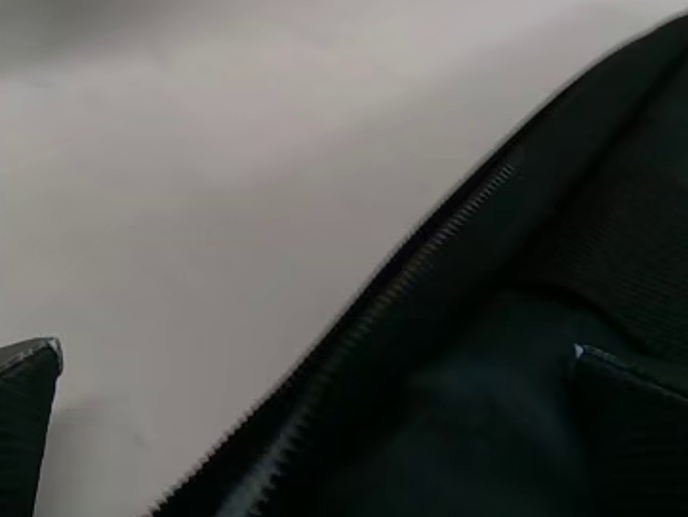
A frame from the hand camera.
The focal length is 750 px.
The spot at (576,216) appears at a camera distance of 14.2 cm.
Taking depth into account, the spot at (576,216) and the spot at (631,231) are 1.0 cm apart.
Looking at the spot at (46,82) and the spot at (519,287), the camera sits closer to the spot at (519,287).
